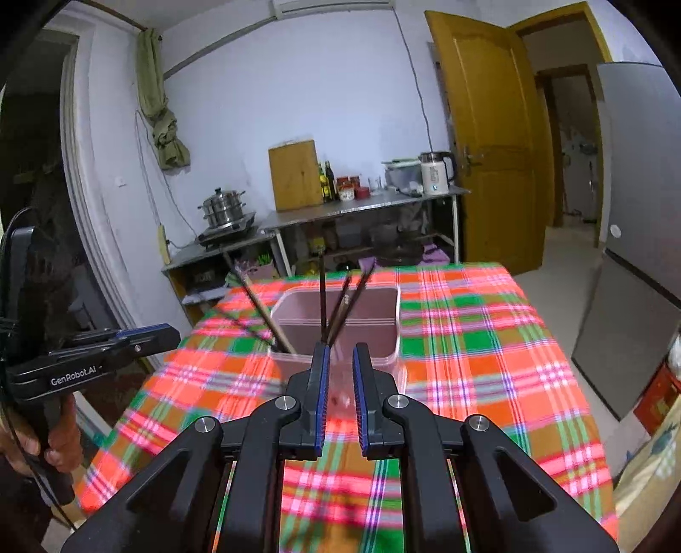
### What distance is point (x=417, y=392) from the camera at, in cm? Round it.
32 cm

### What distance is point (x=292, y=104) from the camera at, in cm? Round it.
141 cm

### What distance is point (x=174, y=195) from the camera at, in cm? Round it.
153 cm

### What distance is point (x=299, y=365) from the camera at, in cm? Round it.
28 cm

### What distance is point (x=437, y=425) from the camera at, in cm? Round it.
7 cm

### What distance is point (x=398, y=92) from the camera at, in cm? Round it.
140 cm

